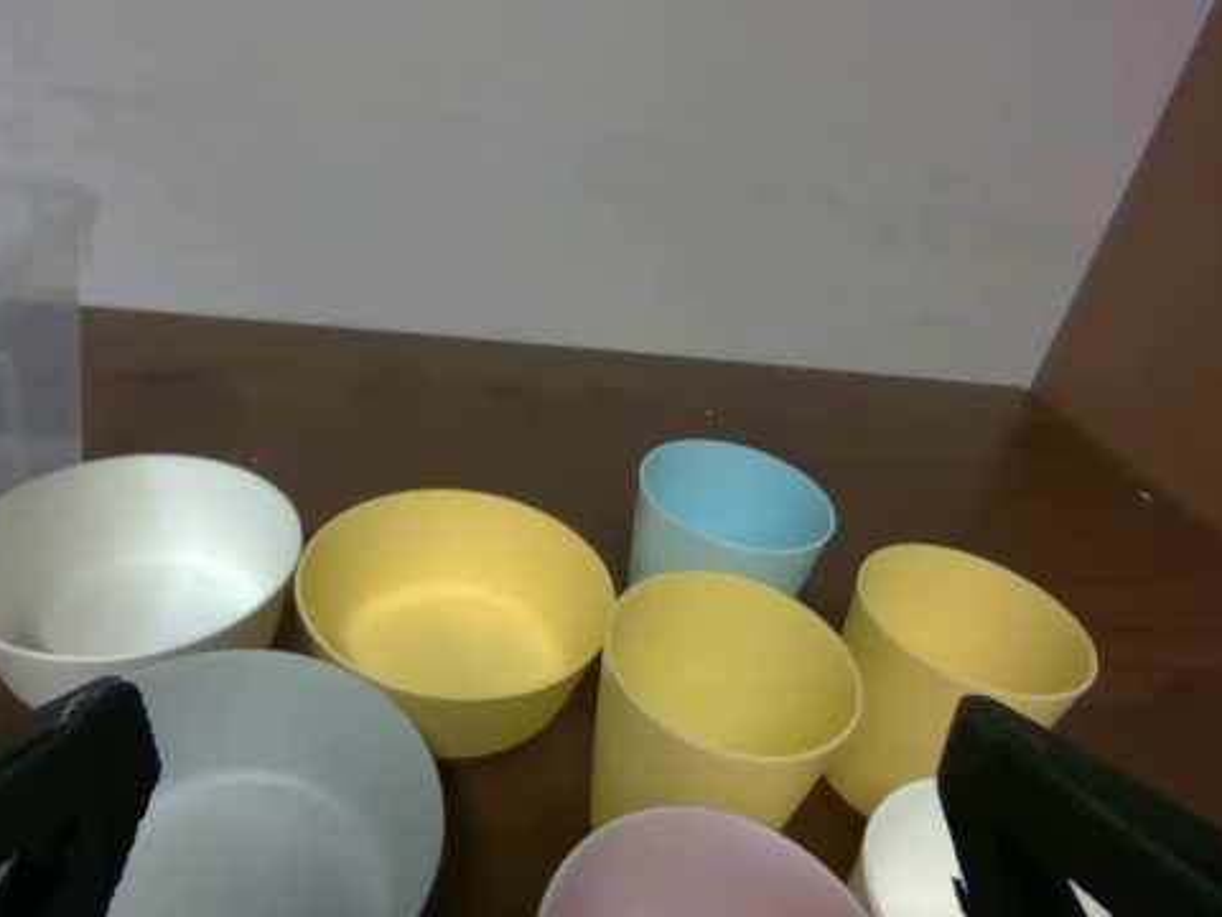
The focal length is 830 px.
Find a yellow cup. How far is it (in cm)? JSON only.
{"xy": [731, 691], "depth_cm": 28.3}
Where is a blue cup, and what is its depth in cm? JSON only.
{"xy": [737, 513], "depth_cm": 35.3}
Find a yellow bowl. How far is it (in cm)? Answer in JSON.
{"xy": [454, 589], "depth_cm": 36.7}
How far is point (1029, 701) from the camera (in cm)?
24.2
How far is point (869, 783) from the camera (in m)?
0.285
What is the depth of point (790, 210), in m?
0.581
